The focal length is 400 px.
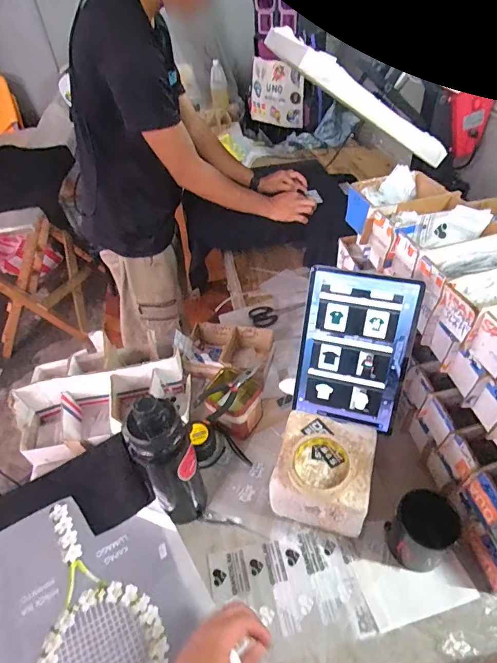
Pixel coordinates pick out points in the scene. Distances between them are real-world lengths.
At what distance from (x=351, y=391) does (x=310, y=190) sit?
31.26 inches

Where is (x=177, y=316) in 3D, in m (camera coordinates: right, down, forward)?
(-0.226, -0.047, 1.283)

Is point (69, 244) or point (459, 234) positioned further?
point (69, 244)

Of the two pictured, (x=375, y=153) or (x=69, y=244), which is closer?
(x=375, y=153)

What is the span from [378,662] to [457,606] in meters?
0.134

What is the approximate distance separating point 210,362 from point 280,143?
60.10 inches

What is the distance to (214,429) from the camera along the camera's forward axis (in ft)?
2.481

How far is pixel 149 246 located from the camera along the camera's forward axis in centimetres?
111.1

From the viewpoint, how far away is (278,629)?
550mm

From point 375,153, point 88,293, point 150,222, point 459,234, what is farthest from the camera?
point 88,293

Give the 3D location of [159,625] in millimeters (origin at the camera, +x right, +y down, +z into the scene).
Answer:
(-117, 385, 529)

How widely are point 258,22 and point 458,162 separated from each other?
115.6 centimetres

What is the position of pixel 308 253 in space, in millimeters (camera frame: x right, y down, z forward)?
(181, -235, 1220)

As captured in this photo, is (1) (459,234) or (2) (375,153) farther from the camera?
(2) (375,153)

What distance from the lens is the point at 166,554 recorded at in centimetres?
60.5

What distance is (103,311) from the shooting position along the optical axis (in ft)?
7.150

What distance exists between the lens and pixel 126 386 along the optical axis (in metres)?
0.779

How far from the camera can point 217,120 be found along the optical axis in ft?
7.054

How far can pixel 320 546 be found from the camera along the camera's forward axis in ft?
2.033

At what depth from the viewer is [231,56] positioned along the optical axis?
85.90 inches

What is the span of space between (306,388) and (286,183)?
2.582ft

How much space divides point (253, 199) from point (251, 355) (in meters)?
0.457

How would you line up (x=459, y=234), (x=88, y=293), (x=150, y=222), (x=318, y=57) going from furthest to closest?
(x=88, y=293) → (x=150, y=222) → (x=318, y=57) → (x=459, y=234)
